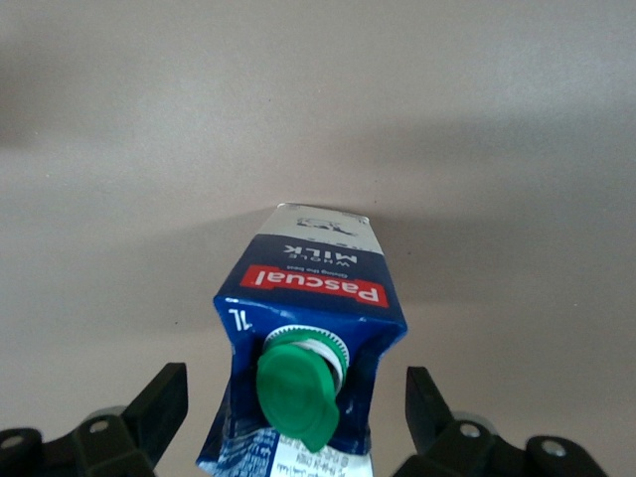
How far away from the fingertips is the green cap? Tell me briefly.
5.0 cm, roughly.
